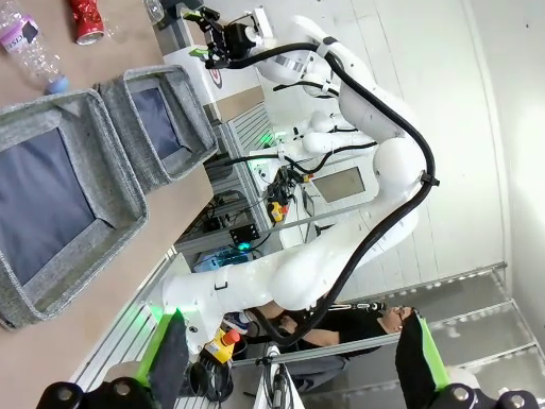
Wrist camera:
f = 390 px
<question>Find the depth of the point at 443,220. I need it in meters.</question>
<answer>3.50 meters</answer>
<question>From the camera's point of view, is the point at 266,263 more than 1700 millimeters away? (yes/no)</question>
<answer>No</answer>
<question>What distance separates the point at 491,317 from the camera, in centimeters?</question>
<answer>314 centimeters</answer>
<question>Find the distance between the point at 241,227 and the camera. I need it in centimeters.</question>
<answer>217 centimeters</answer>
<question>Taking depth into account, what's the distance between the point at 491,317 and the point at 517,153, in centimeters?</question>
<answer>154 centimeters</answer>
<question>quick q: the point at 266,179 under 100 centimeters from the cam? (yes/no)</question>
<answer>No</answer>
